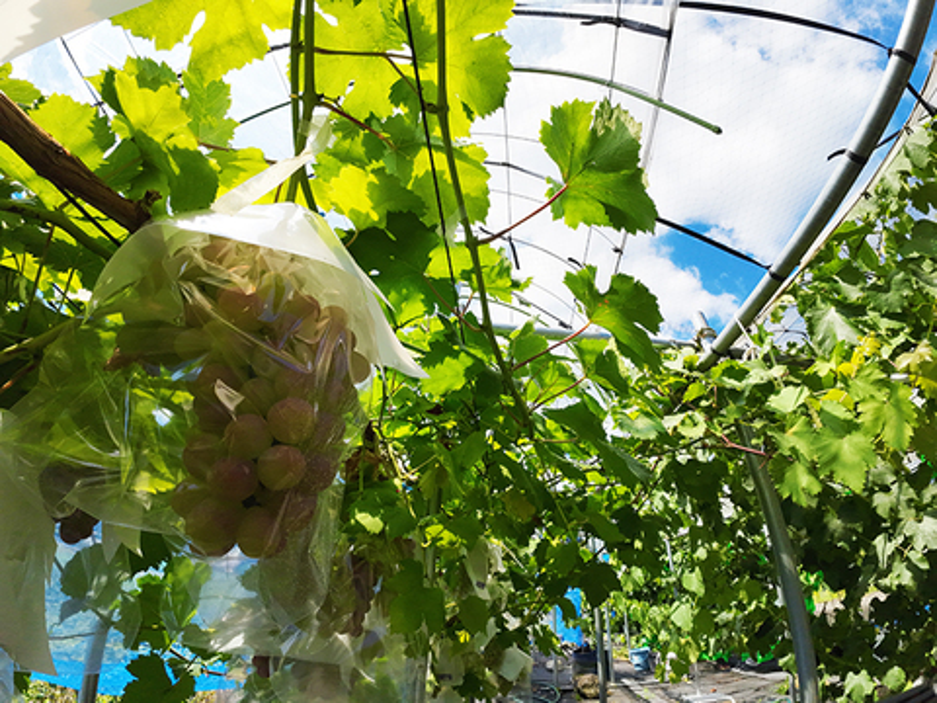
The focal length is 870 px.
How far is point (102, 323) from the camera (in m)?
0.583
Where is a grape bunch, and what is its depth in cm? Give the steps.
Position in the image: (252, 395)
Edge pixels: (244, 247), (264, 555)
Size in pixels = √((264 − 244)² + (555 − 247)²) = 309 px
True size ≈ 19.6 cm
Depth = focal length × true size / size in pixels = 870 × 19.6 / 309 = 55.2 cm
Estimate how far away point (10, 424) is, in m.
0.575
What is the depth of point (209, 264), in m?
0.548
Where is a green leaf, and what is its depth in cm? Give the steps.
Position in the image: (598, 166)
Edge pixels: (572, 102), (627, 231)
Size in pixels = √((627 − 572)² + (231 − 102)²) = 140 px
True size ≈ 13.2 cm
Depth = focal length × true size / size in pixels = 870 × 13.2 / 140 = 82.0 cm
